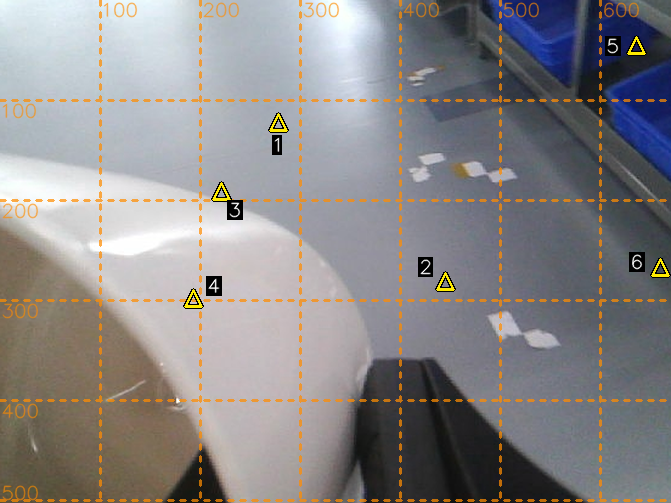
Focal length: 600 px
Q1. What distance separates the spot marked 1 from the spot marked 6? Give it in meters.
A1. 1.23

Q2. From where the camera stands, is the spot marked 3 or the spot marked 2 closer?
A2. spot marked 2

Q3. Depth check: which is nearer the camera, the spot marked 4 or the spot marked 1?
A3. spot marked 4

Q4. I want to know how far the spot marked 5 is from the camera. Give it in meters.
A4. 1.56

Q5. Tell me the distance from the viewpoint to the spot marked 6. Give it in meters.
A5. 1.37

